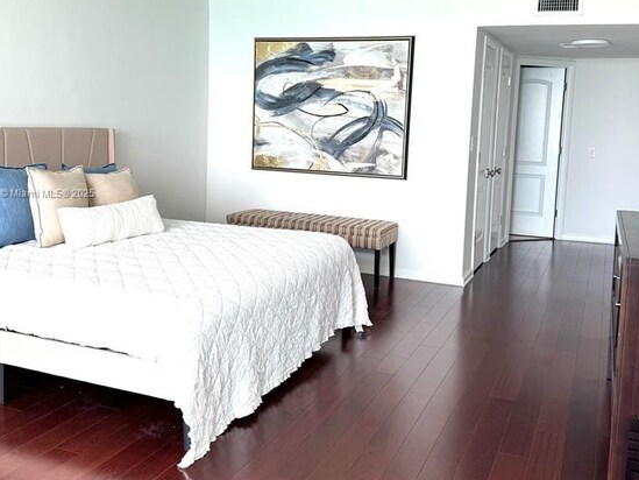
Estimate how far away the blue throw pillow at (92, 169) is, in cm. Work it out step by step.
Opposite edges: (60, 169), (117, 168)
Actual span ≈ 38.2 cm
Span in the image = √((117 − 60)² + (169 − 168)²) = 57 px
Focal length ≈ 680 px
Depth = focal length × actual span ÷ span in the image = 680 × 38.2 ÷ 57 = 455.7 cm
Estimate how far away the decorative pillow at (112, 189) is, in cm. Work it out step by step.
Opposite edges: (88, 190), (135, 183)
Actual span ≈ 30.7 cm
Span in the image = √((135 − 88)² + (190 − 183)²) = 48 px
Depth = focal length × actual span ÷ span in the image = 680 × 30.7 ÷ 48 = 434.9 cm
